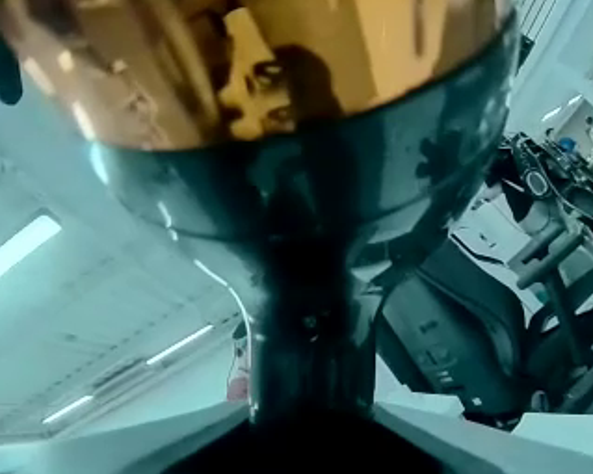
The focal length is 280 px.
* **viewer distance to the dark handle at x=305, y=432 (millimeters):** 70
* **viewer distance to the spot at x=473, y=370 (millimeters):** 1075
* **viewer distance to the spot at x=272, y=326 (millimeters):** 74
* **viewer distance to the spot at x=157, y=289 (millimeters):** 3157
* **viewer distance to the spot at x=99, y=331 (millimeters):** 3083
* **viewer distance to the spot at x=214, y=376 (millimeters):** 4102
